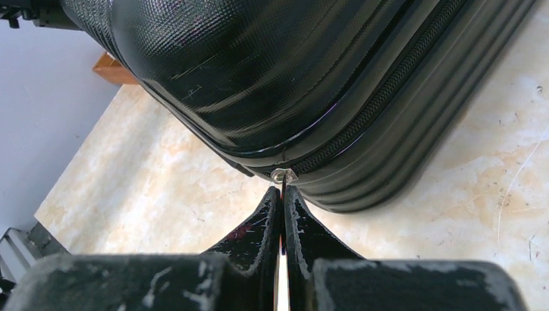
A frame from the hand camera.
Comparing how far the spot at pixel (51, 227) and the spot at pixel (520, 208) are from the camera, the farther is the spot at pixel (51, 227).
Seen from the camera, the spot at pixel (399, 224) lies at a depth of twenty-four centimetres.
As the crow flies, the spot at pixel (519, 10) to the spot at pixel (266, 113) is twenty-four centimetres.
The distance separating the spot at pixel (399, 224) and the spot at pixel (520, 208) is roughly eight centimetres.
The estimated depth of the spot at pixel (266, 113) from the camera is fourteen centimetres.
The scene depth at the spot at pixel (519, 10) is twenty-four centimetres.
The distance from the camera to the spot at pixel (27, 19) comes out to forty centimetres.
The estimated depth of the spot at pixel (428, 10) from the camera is fifteen centimetres.
